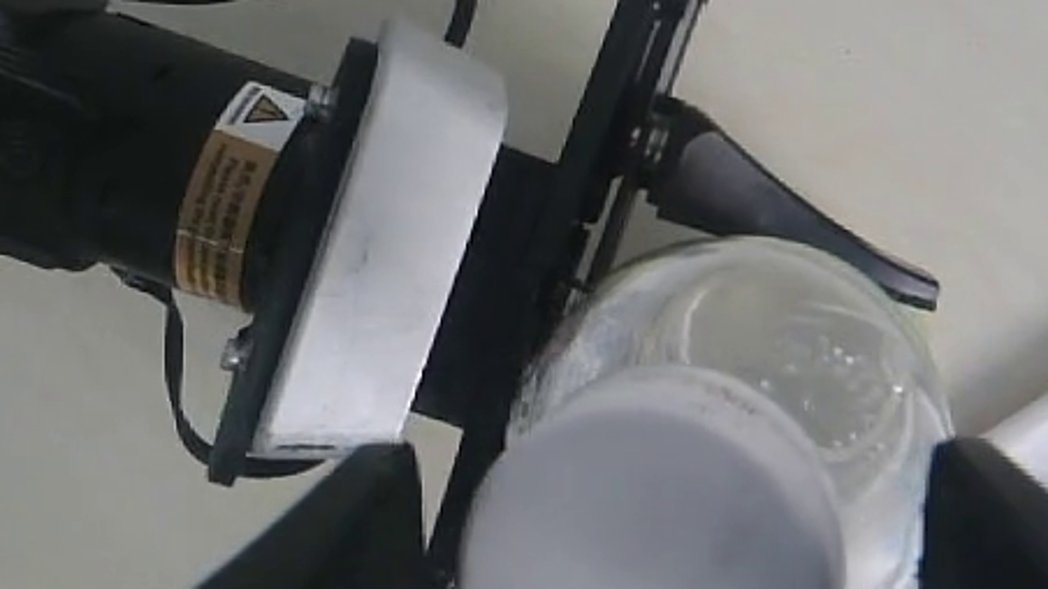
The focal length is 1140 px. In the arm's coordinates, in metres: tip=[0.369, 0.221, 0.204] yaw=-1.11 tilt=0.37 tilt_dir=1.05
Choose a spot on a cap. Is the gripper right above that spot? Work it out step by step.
Cap: pixel (650, 573)
Spot straight below the gripper: (678, 528)
Error right in the picture ≈ 0.000 m
Error up in the picture ≈ -0.001 m
Picture right, in the arm's axes = (cos(yaw), sin(yaw)) = (cos(-1.11), sin(-1.11)) = (0.445, -0.896)
Picture up, in the arm's axes = (-sin(yaw), cos(yaw)) = (0.896, 0.445)
Move = error right × picture right + error up × picture up = 0.000 × (0.445, -0.896) + (-0.001) × (0.896, 0.445) = (-0.001, 0.000) m
New position = tip + move = (0.369, 0.221) + (-0.001, 0.000) = (0.368, 0.221) m
Distance to move = √((-0.001)² + 0.000²) = 0.001 m
Lined up (within 0.02 m)? 0.001 < 0.02, so yes
